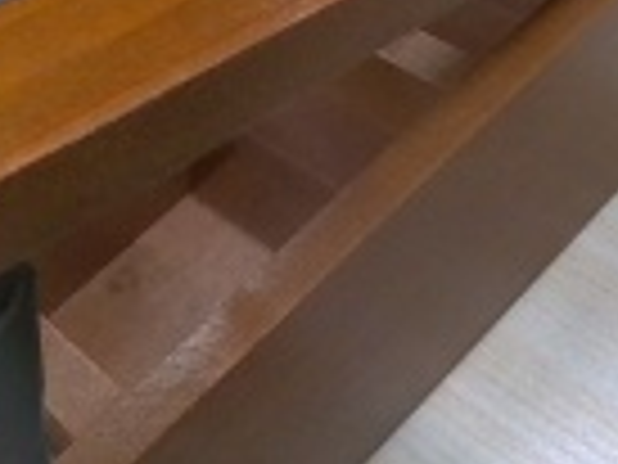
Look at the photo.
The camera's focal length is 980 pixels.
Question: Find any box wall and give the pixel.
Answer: (439, 277)

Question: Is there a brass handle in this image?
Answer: no

